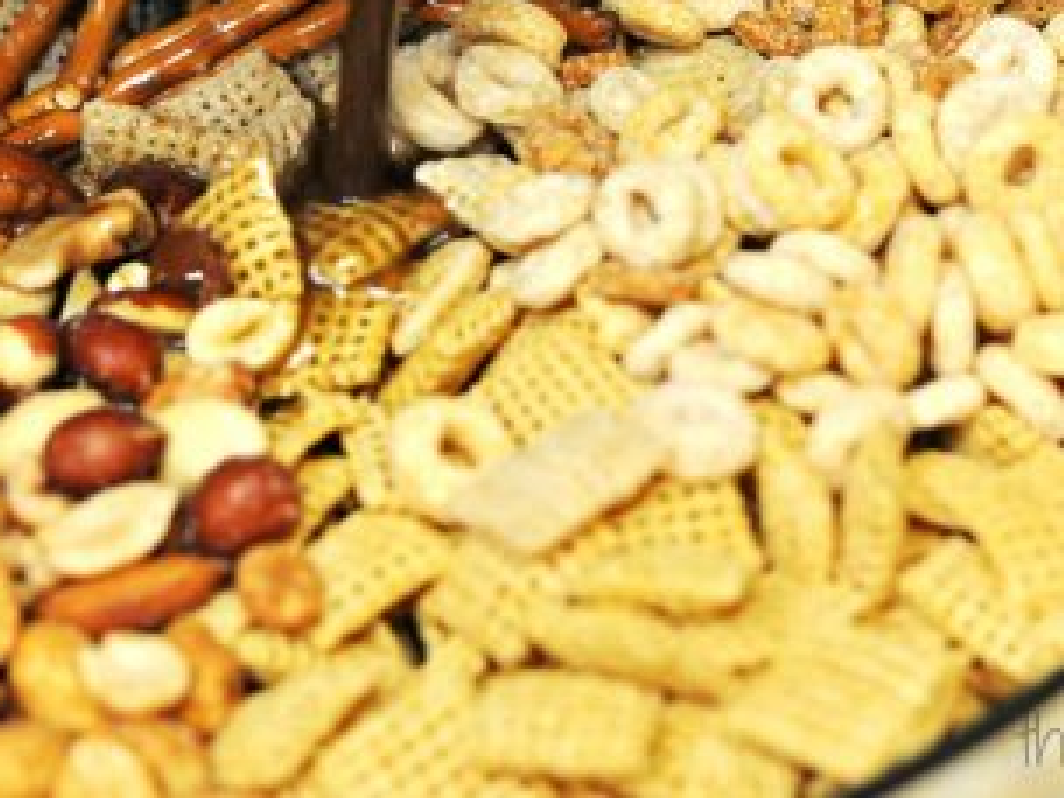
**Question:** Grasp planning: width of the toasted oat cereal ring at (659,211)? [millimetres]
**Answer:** 14 mm.

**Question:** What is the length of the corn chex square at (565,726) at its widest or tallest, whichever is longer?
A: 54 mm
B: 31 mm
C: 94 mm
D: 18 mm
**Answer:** D

